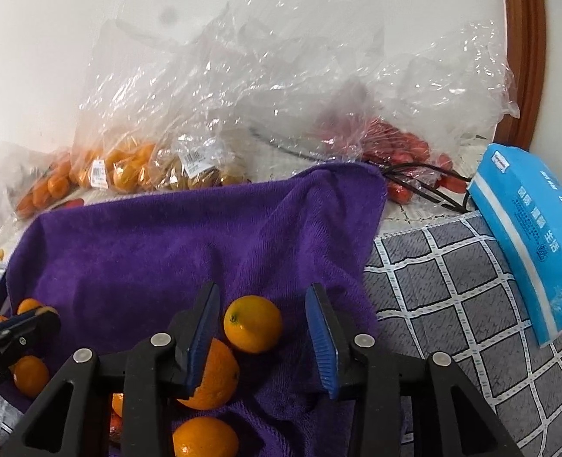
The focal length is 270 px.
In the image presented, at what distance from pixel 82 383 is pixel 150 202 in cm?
19.4

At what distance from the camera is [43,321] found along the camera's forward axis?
0.407 feet

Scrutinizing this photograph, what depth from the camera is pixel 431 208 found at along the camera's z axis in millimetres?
212

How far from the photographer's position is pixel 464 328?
0.135 m

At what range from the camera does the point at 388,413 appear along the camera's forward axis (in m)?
0.049

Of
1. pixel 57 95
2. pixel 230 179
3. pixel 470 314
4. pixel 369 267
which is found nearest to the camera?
pixel 470 314

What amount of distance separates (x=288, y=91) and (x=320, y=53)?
1.77 inches

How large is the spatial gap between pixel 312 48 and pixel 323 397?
8.50 inches

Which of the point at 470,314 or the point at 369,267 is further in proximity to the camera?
the point at 369,267

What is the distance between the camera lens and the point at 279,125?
0.222 metres

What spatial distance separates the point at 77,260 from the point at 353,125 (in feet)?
0.983

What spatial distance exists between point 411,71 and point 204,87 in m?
0.255

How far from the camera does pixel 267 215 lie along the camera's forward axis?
203mm

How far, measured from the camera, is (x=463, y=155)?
0.262m

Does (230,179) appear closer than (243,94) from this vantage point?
No

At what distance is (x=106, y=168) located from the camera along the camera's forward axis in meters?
0.282

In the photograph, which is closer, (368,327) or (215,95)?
(368,327)

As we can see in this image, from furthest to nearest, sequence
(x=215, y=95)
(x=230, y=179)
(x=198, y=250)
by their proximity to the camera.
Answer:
(x=230, y=179) > (x=215, y=95) > (x=198, y=250)

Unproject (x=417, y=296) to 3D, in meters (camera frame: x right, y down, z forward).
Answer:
(0.094, 0.047, 0.161)

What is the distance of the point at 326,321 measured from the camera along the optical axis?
89mm

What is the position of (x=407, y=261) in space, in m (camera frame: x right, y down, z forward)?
(0.094, 0.024, 0.180)

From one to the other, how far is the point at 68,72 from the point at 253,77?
1.129 feet

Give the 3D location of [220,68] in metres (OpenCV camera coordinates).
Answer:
(-0.056, -0.152, 0.216)
